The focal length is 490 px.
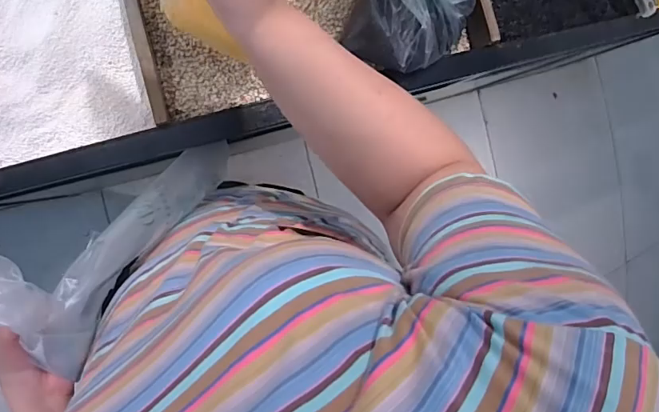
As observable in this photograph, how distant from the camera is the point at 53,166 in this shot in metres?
0.47

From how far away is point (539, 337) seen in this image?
8.08 inches

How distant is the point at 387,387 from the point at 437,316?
0.05 metres

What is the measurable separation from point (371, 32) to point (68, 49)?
0.34 metres

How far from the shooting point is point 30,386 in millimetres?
337

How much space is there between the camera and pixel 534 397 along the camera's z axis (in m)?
0.19

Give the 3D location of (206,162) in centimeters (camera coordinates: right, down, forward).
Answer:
(-13.6, -4.9, 53.5)

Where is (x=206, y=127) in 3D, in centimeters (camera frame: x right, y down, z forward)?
(-13.5, -8.6, 52.3)

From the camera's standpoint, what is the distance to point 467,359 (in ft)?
0.70

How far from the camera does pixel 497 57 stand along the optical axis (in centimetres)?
58.3

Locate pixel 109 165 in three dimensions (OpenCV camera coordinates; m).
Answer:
(-0.238, -0.043, 0.496)

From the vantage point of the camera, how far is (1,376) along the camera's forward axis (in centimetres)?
32.9

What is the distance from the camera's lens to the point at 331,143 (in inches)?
14.83

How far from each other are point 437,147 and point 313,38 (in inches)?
4.88

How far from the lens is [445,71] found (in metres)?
0.57
